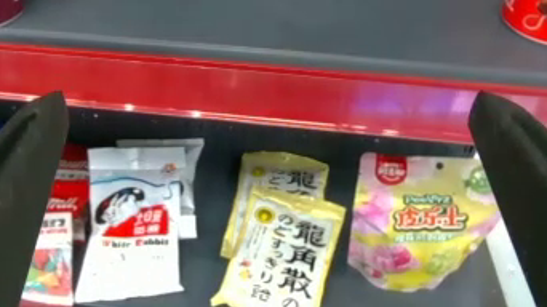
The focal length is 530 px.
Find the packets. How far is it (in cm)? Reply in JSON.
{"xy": [285, 239], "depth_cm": 72.8}
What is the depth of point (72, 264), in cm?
72.0
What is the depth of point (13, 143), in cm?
10.4
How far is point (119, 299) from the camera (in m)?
0.69
